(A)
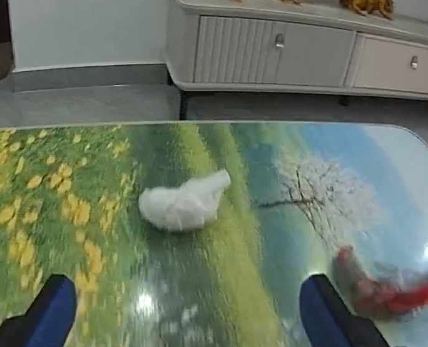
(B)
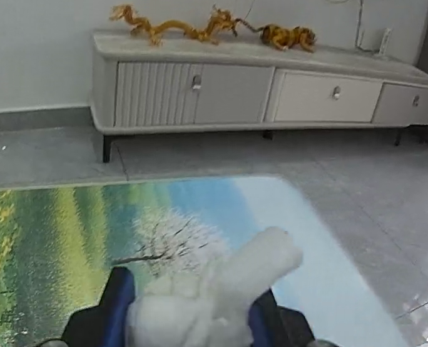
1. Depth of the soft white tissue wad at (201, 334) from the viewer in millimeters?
98
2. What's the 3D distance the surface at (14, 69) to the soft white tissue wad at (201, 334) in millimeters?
1499
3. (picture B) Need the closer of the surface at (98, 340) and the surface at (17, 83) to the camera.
surface at (98, 340)
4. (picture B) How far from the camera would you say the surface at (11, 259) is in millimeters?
328
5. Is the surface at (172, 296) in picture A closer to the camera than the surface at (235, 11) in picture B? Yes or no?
yes
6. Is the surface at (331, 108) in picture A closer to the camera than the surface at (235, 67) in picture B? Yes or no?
no
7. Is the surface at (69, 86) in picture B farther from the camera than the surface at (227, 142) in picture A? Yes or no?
yes
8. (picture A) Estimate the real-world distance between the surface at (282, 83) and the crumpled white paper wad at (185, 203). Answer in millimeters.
1135
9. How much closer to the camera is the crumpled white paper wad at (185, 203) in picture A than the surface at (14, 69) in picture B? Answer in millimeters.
1045
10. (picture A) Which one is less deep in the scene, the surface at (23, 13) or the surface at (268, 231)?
surface at (268, 231)
